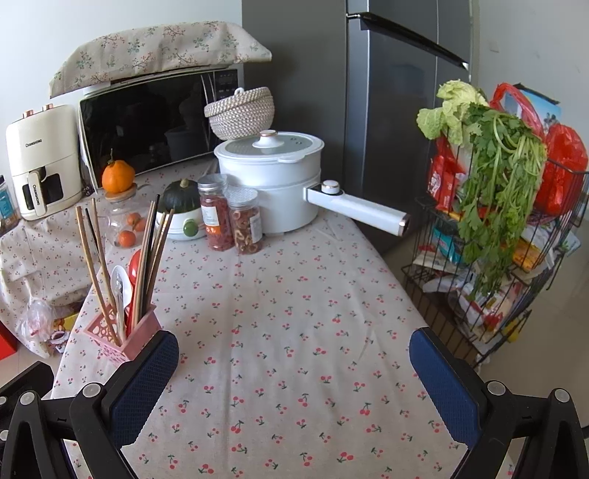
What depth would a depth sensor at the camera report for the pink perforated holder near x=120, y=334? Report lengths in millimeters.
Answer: It's about 286 millimeters away.
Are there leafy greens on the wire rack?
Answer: Yes, there are.
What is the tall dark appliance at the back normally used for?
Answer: Keeping food cold.
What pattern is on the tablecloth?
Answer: It has a pattern of small red cherries.
